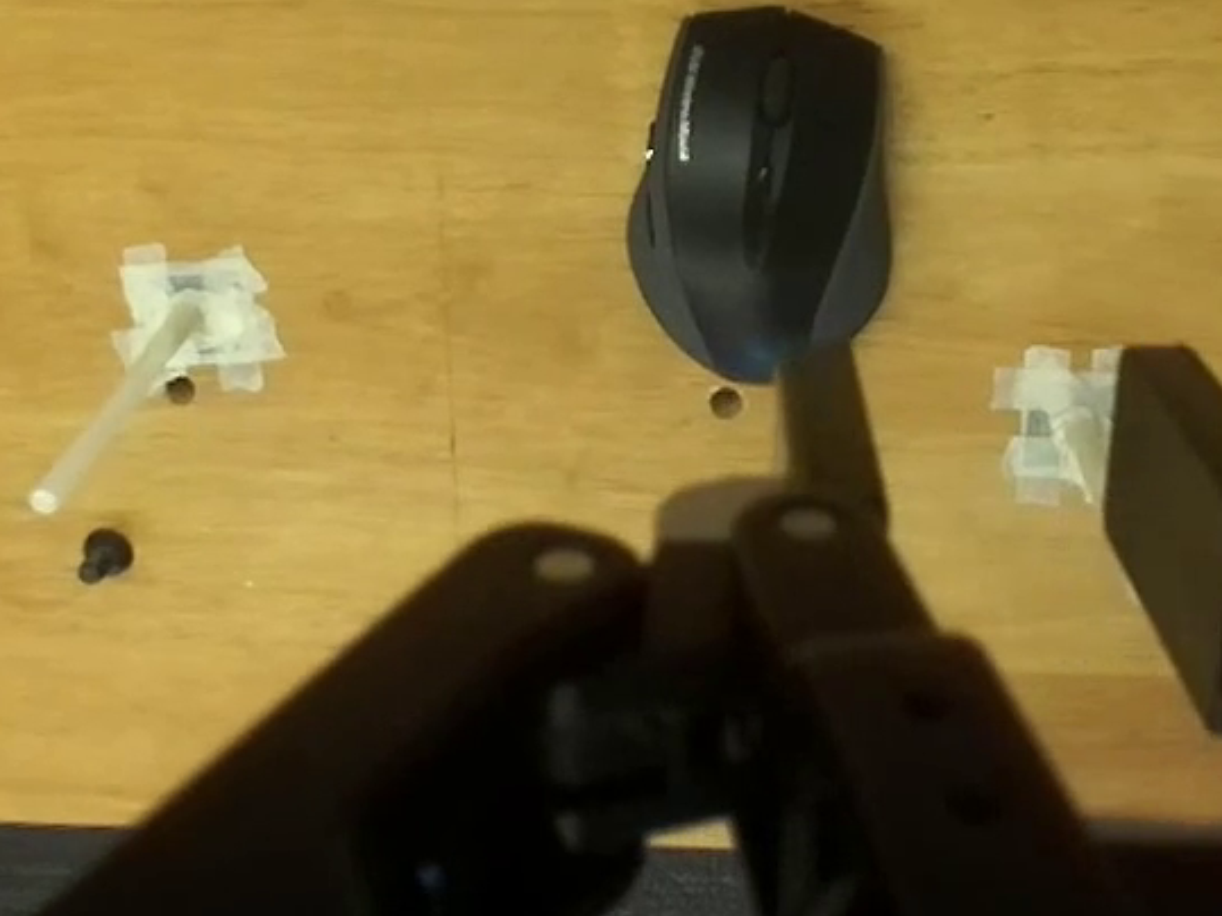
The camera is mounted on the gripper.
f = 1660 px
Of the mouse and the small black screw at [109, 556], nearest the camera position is the mouse.
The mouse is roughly 7 cm across.
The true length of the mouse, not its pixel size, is 10 cm.
